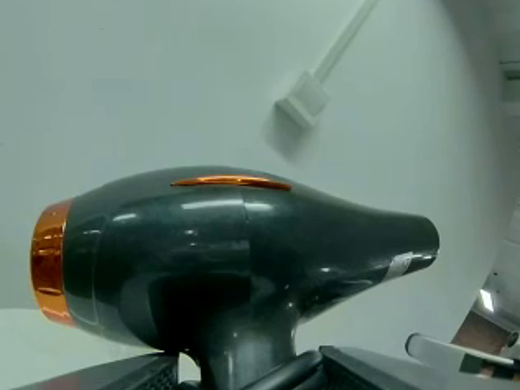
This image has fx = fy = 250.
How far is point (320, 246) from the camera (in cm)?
10.9
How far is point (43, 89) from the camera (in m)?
0.309
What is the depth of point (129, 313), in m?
0.098
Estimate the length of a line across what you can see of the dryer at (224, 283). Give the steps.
True size: about 8.7 cm
Opposite edges: (202, 367), (253, 176)
Size in the image = sqrt((253 - 202)^2 + (367 - 176)^2) = 198 px
